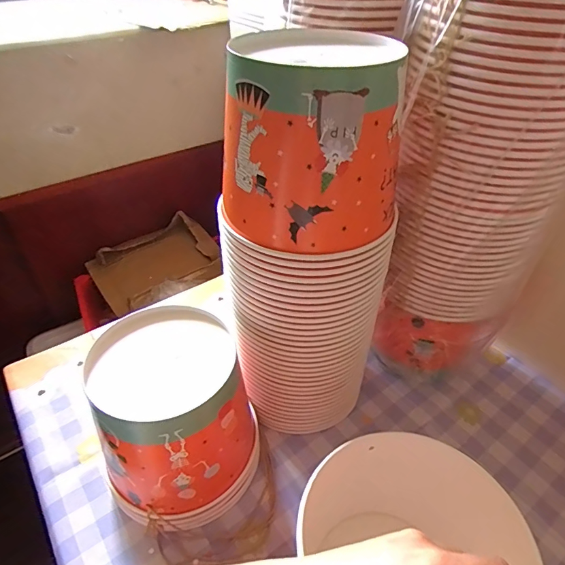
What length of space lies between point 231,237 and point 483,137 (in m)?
0.221

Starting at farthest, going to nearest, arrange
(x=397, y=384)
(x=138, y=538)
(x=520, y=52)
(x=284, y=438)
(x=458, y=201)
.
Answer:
(x=397, y=384) → (x=284, y=438) → (x=138, y=538) → (x=458, y=201) → (x=520, y=52)

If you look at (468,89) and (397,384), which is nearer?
(468,89)

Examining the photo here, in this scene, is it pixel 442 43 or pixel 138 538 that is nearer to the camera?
pixel 442 43

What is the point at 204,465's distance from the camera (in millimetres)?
367

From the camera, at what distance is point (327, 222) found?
31.8 centimetres

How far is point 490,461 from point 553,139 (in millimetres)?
353

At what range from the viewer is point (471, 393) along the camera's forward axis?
0.541 m

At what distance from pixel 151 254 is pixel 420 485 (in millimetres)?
910

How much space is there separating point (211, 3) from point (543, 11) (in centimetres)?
130.2

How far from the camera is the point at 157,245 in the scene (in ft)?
3.580

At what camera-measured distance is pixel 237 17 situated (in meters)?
0.950

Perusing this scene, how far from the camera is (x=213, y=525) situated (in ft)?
1.360

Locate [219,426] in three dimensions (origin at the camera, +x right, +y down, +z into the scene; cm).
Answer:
(-5.4, 12.4, 35.8)

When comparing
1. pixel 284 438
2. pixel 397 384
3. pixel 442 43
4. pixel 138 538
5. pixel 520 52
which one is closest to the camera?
pixel 520 52

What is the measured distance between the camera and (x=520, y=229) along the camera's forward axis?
0.379 metres

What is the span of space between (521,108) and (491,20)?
0.213 feet

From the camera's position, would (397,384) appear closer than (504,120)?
No

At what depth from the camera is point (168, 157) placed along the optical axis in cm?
103.8

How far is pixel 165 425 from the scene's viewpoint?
1.058ft

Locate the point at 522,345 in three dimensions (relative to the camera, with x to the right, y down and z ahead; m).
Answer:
(0.518, 0.136, 0.898)

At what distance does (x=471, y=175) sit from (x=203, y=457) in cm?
33.0

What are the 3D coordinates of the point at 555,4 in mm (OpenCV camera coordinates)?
(175, -178, 267)
